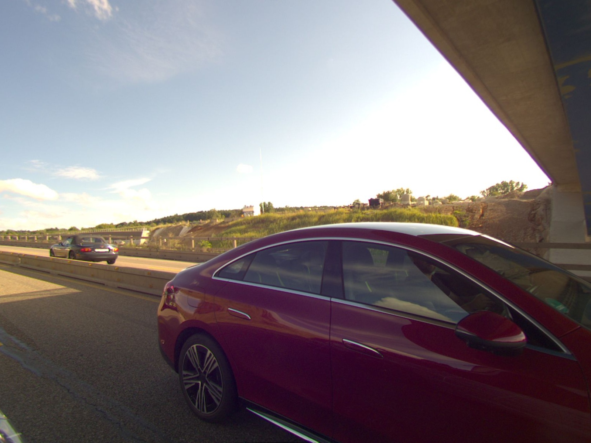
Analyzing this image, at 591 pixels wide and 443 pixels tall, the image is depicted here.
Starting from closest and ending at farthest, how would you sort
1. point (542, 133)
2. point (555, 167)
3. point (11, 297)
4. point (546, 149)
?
1. point (11, 297)
2. point (542, 133)
3. point (546, 149)
4. point (555, 167)

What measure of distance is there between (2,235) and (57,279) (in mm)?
48377

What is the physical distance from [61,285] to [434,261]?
9.38 m

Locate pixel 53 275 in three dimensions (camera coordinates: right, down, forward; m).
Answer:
(-7.61, 1.65, 11.16)

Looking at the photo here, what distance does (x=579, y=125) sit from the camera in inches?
669

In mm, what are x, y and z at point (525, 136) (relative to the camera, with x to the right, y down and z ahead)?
(13316, -4780, 22128)

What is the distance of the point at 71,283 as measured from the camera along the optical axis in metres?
9.28

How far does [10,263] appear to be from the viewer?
14163 mm

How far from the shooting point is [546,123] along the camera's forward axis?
19.6m

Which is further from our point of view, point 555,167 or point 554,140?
point 555,167

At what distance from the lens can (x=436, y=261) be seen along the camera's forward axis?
3.15 meters

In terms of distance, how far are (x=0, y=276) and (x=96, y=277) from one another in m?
4.43

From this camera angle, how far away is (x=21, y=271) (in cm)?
1231

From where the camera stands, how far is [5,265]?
577 inches

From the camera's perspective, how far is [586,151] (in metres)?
20.2

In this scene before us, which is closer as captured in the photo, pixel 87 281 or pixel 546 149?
pixel 87 281

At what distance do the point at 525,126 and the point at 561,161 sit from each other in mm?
12766

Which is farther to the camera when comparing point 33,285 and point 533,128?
point 533,128

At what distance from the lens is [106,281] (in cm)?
897

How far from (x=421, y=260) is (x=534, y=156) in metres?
29.4

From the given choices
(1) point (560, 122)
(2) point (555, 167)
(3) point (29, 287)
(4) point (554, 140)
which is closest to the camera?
(3) point (29, 287)

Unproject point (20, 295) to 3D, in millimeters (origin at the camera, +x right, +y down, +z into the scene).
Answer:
(-6070, 1577, 7817)

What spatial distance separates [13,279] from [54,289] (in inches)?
123
